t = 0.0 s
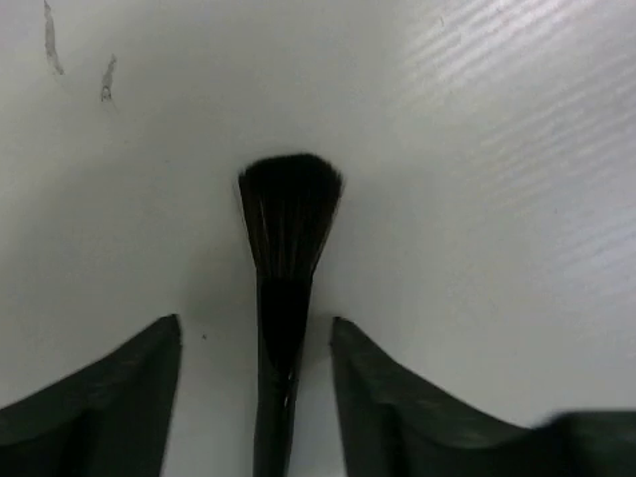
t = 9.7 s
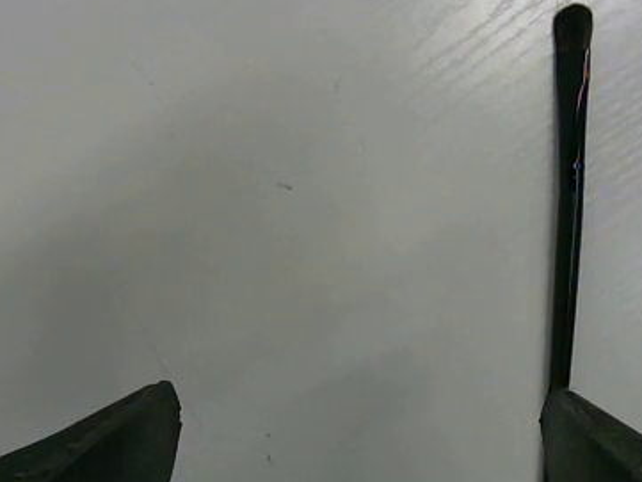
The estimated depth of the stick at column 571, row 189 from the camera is twenty centimetres.
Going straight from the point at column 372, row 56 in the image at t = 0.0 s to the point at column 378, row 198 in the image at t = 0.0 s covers three centimetres.
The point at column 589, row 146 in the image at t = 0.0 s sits thirteen centimetres from the camera.
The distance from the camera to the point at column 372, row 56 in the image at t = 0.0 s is thirteen centimetres.
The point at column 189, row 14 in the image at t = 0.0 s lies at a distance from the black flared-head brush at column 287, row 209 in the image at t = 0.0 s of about five centimetres.
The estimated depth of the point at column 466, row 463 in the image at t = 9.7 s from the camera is twenty-three centimetres.
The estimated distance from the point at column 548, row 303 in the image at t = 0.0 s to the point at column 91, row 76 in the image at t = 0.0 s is thirteen centimetres.
